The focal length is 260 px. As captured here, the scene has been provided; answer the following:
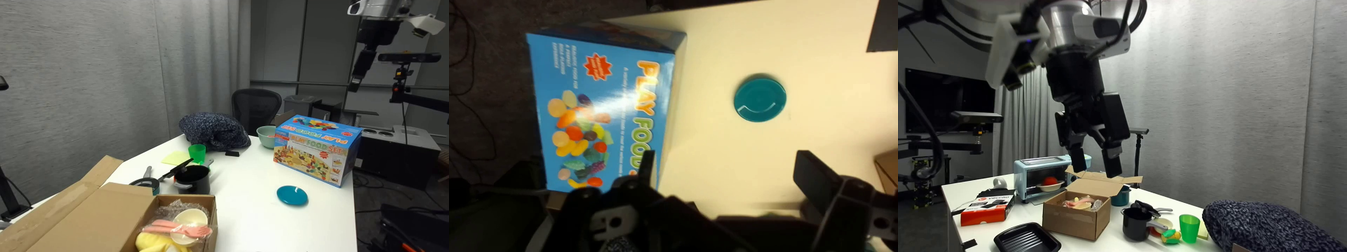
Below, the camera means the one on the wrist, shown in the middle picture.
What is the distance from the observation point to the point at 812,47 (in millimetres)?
464

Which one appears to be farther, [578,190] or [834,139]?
[834,139]

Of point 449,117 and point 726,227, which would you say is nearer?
point 726,227

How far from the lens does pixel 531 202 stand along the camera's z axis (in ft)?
4.69

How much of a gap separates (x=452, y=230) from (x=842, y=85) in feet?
4.91

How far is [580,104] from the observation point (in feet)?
1.29

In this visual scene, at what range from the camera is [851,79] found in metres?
0.48

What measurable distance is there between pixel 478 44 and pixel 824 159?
6.115 ft

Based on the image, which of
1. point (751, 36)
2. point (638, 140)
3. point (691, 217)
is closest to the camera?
point (691, 217)

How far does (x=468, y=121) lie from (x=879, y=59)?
2.28 meters

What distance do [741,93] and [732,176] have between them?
0.726 ft

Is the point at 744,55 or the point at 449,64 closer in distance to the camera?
the point at 744,55

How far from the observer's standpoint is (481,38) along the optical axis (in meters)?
1.51

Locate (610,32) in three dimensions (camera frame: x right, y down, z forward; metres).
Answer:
(-0.106, -0.155, 0.422)

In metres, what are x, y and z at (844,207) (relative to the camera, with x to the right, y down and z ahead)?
(0.061, 0.029, 0.092)

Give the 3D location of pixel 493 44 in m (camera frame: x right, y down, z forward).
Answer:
(-1.069, -0.485, 1.515)

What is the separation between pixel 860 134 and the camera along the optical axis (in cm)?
52.7

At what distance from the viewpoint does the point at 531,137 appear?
5.947ft

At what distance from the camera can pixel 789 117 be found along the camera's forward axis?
534 millimetres

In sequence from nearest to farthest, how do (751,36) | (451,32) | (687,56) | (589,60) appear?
(589,60), (751,36), (687,56), (451,32)

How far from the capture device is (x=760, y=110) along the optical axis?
0.53m

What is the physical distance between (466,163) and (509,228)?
1101mm

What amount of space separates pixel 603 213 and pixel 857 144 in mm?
596
